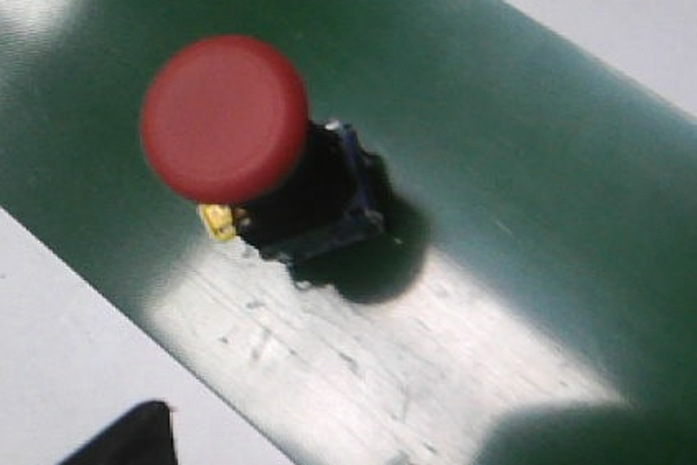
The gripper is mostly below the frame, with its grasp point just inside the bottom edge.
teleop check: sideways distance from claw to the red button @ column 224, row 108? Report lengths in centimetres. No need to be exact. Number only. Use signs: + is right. -5
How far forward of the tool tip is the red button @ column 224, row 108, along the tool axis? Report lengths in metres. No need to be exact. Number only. 0.07
